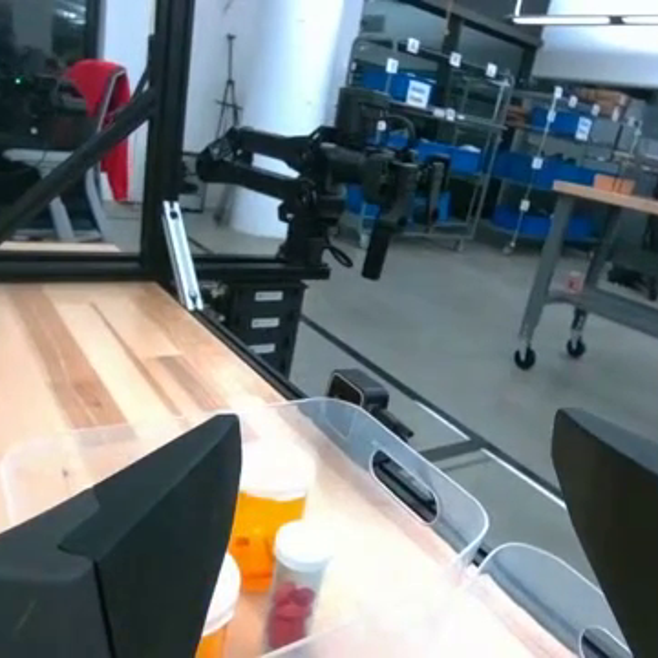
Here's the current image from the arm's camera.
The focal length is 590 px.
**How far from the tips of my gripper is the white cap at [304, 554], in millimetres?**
approx. 186 mm

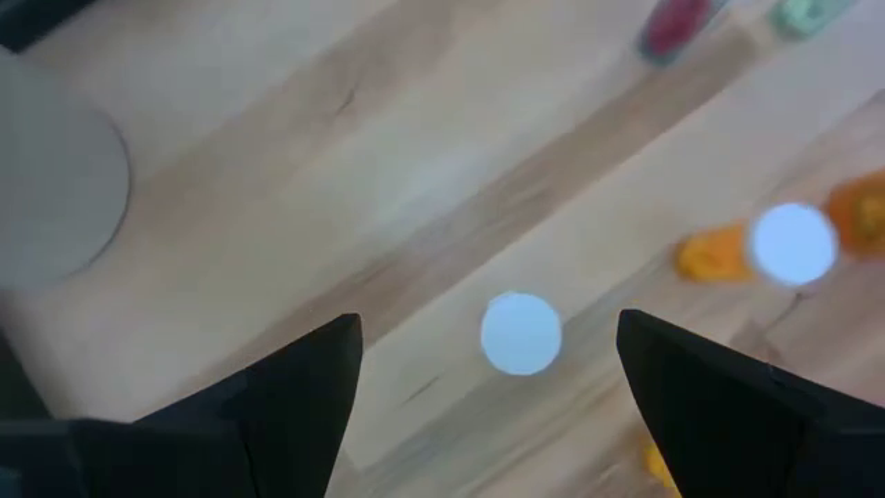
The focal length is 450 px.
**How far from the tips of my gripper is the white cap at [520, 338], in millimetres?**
approx. 52 mm

